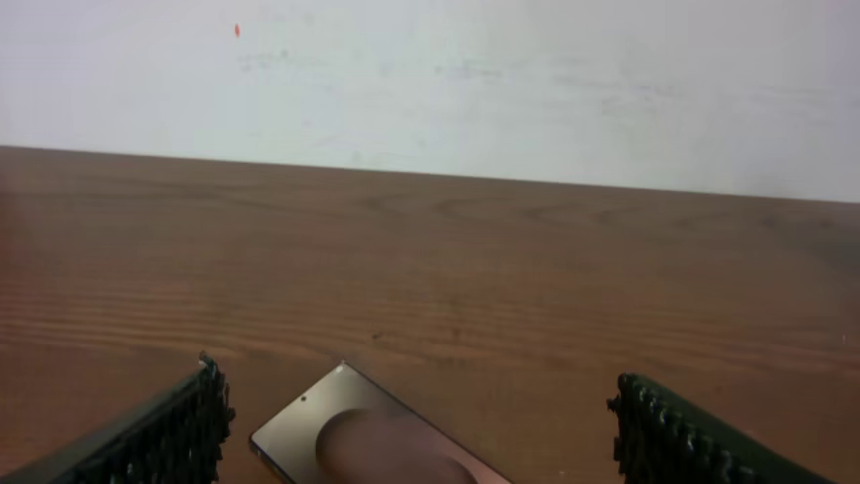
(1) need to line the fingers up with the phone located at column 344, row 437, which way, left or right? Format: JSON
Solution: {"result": "left"}
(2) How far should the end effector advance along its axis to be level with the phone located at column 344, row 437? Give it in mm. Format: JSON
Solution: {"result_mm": 108}
